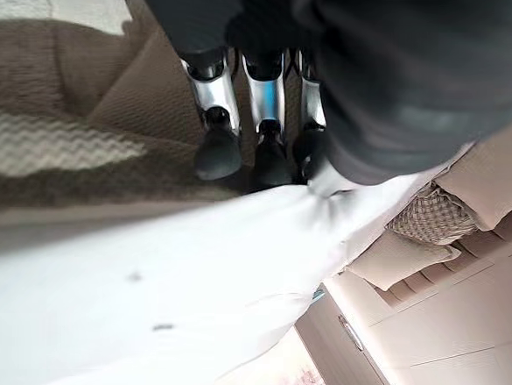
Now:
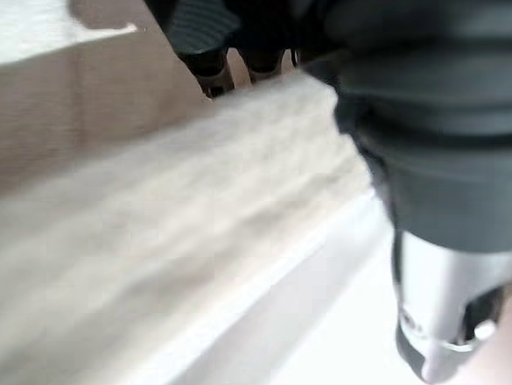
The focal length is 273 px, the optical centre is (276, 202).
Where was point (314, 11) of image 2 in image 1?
on the gripper
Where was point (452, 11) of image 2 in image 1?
on the gripper
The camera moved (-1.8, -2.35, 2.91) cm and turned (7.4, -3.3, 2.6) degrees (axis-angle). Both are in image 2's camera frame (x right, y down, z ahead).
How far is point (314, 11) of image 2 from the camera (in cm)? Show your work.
Same point in image 1: it moves with the camera, so can't triangulate
Depth ≈ 7.3 cm
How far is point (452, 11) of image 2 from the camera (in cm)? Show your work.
Same point in image 1: it moves with the camera, so can't triangulate
Depth ≈ 5.0 cm
